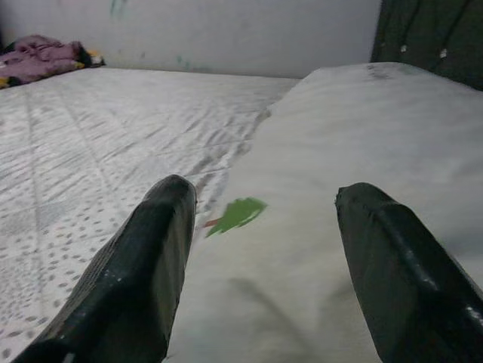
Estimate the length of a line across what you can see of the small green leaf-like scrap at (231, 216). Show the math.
Actual span ≈ 4.4 cm
Opposite edges: (211, 226), (262, 201)
Span in the image = sqrt((262 - 211)^2 + (226 - 201)^2) = 57 px
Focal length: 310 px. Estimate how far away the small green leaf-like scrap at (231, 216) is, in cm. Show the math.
Distance = focal length * actual span / span in the image = 310 * 4.4 / 57 = 23.9 cm
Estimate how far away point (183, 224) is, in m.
0.08
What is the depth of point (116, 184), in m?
0.48
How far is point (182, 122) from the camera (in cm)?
76.3
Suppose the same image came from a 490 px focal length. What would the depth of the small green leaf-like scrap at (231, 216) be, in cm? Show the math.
Distance = focal length * actual span / span in the image = 490 * 4.4 / 57 = 37.8 cm
